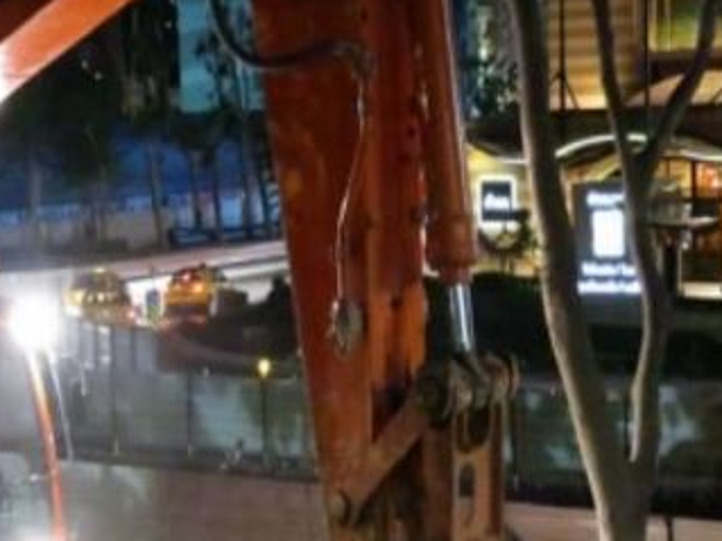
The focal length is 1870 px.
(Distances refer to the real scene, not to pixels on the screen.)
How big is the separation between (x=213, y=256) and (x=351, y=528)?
57161mm

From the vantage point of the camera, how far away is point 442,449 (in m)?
6.87

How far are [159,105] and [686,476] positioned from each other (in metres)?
58.2

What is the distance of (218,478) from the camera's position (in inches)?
668

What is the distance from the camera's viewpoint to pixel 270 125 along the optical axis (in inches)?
292

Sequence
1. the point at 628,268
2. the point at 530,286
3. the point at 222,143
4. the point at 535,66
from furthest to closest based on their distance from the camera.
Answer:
1. the point at 222,143
2. the point at 530,286
3. the point at 628,268
4. the point at 535,66

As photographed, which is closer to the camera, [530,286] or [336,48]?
[336,48]

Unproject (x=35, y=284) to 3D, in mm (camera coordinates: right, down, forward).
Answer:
(-8080, 339, 46506)

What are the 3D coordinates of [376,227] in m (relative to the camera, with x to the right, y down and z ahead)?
(0.06, -0.16, 6.95)

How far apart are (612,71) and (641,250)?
1.29 metres

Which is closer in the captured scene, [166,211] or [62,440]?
[62,440]

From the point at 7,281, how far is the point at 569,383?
3589 cm

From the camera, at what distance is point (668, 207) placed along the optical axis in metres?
30.2

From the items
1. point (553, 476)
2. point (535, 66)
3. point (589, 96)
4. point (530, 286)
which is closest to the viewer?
point (535, 66)

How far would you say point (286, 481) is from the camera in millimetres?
16578

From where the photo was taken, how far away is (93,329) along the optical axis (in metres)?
26.8

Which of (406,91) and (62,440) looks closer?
(406,91)

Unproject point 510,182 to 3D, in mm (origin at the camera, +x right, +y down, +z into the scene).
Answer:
(3204, -1891, 40183)

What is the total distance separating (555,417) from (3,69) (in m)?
8.83

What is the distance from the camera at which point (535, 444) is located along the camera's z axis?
16864 mm

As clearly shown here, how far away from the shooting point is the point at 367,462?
6974 millimetres

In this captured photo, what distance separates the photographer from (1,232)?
74666 millimetres

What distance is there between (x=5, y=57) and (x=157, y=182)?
66377mm
